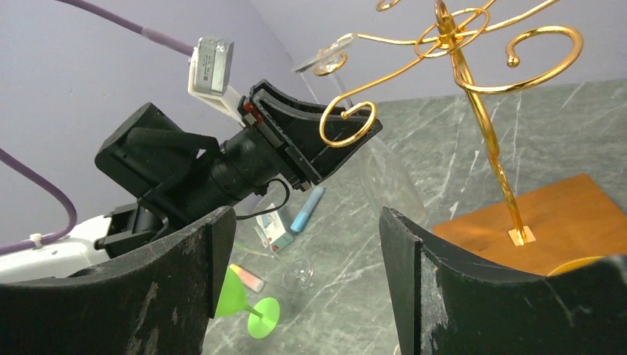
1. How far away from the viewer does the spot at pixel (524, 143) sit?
21 inches
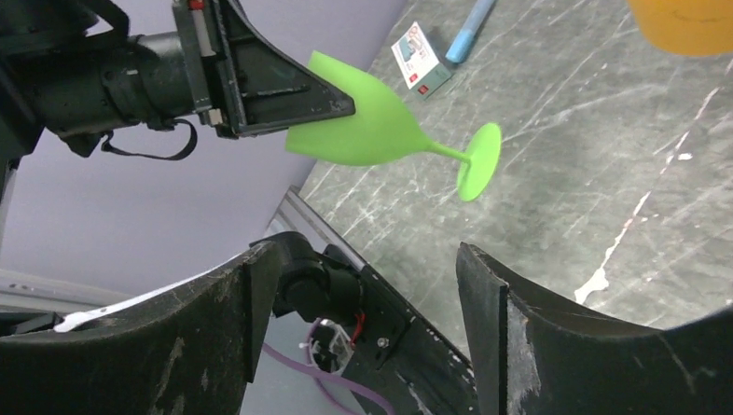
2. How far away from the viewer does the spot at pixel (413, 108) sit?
23 inches
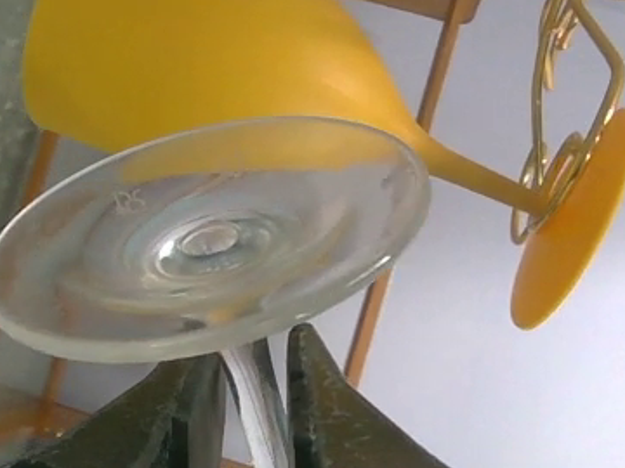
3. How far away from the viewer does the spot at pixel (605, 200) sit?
8 inches
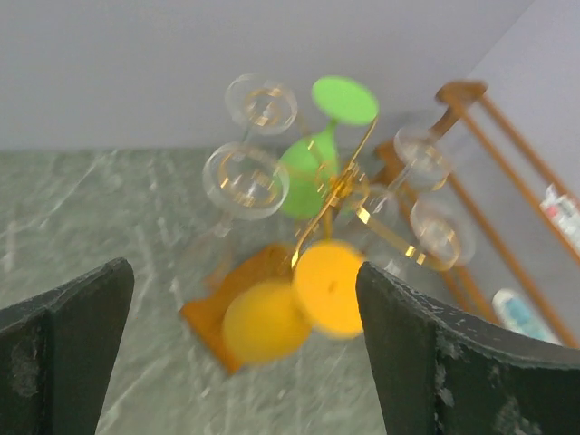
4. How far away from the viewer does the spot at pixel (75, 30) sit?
20 inches
